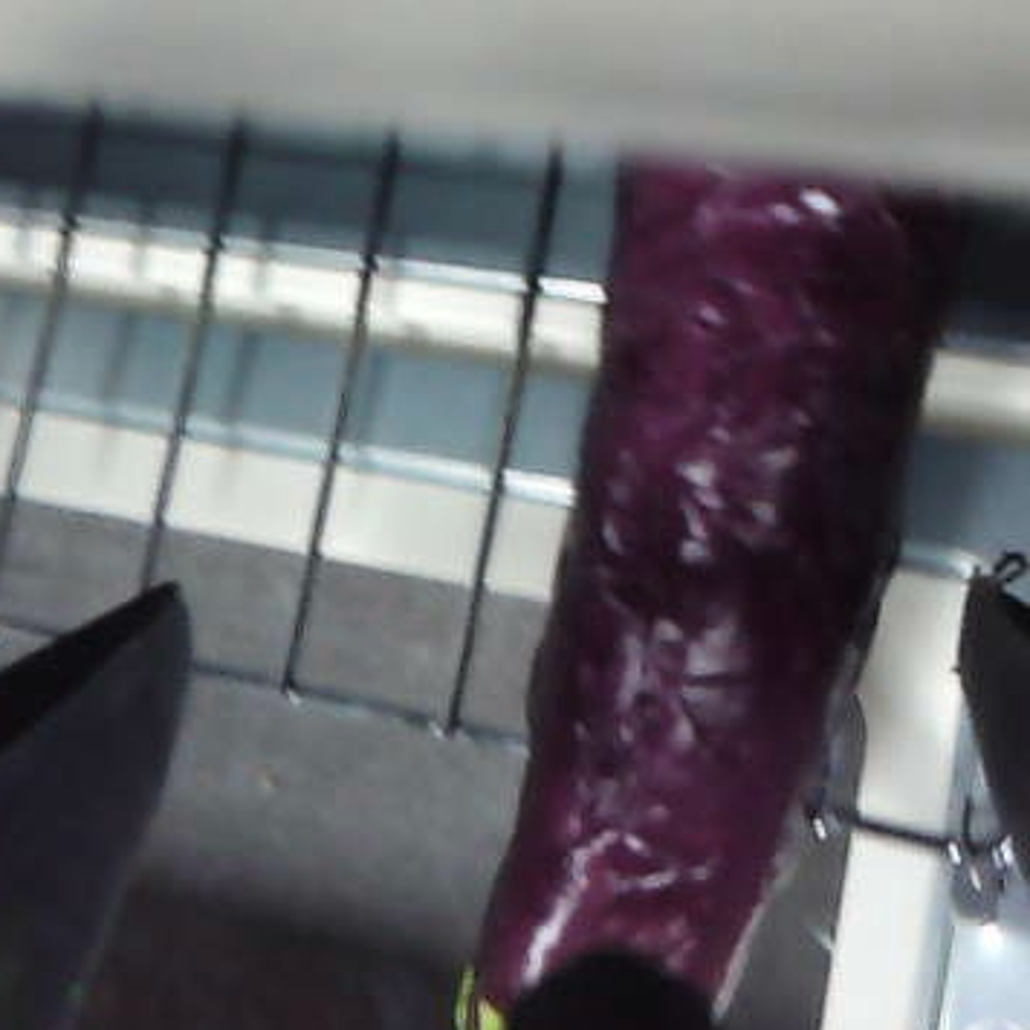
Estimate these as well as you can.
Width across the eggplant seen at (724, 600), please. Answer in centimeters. 3.1 cm.
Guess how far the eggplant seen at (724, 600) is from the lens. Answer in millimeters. 126 mm.
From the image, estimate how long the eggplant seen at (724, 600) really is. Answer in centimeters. 7.8 cm.
